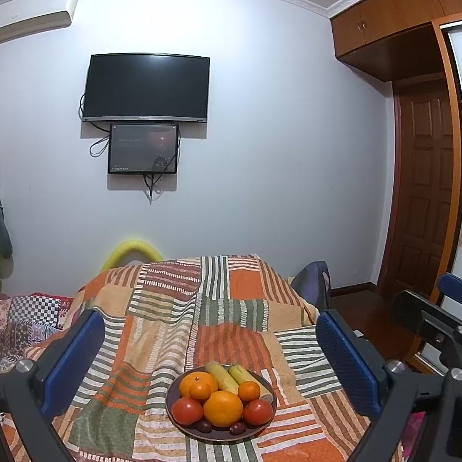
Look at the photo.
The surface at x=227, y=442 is 0.0 centimetres above the bed.
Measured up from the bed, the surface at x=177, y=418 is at 2.8 centimetres.
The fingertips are 31.4 centimetres off the bed.
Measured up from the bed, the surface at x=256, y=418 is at 3.4 centimetres.
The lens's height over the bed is 38.2 centimetres.
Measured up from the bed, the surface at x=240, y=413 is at 3.5 centimetres.
